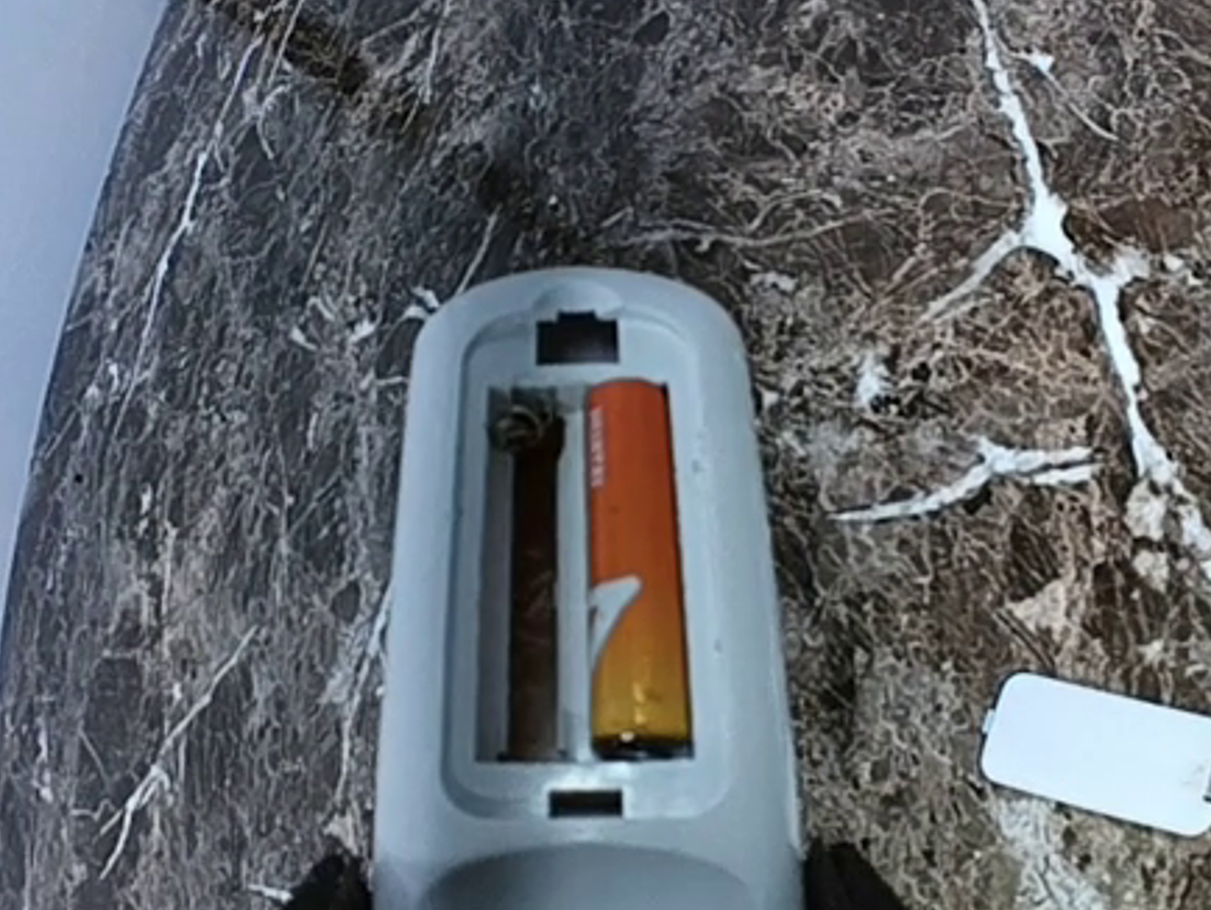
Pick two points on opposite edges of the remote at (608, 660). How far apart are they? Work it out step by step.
Actual size ≈ 4.2 cm
Opposite edges: (386, 660), (782, 660)
Size in pixels = 782 - 386 = 396 px
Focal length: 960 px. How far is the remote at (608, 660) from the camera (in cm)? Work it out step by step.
Distance from the camera = focal length · actual size / size in pixels = 960 · 4.2 / 396 = 10.2 cm
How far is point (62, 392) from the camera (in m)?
0.561
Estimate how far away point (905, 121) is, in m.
0.277
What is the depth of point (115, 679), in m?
0.425
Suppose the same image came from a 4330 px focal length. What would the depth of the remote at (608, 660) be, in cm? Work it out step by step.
Distance from the camera = focal length · actual size / size in pixels = 4330 · 4.2 / 396 = 45.9 cm
